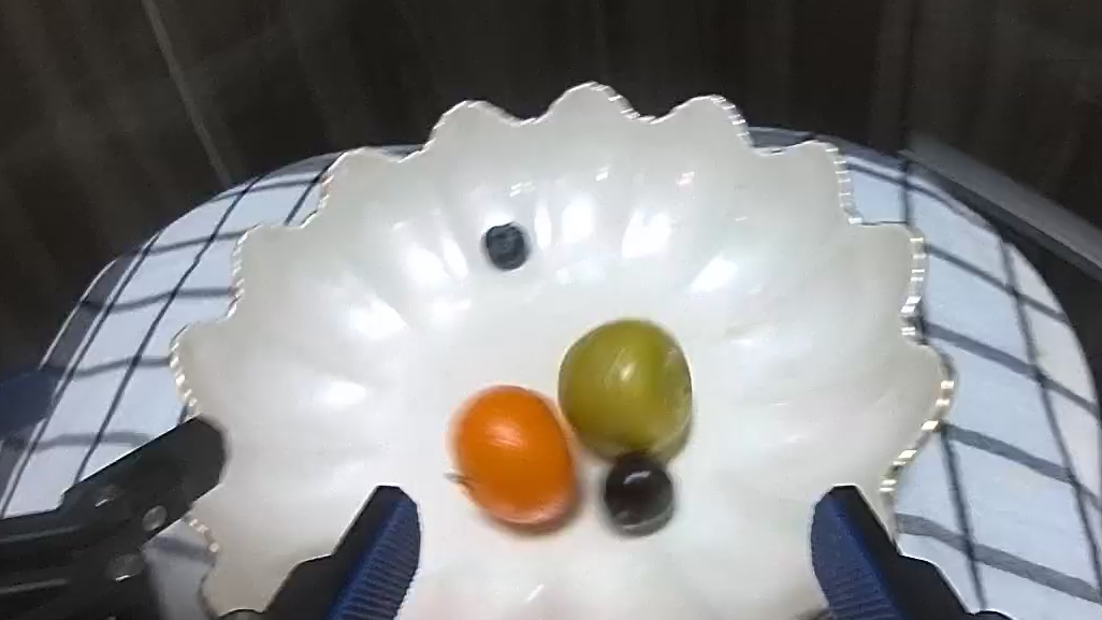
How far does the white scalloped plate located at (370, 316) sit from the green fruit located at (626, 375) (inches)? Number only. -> 5.8
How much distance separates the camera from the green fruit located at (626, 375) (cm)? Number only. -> 21.8
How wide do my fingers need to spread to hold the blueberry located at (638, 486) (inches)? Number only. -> 0.9
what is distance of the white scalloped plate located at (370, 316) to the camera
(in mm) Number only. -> 302
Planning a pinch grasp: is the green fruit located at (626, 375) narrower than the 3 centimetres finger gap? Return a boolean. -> False
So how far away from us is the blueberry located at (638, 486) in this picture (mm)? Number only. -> 212
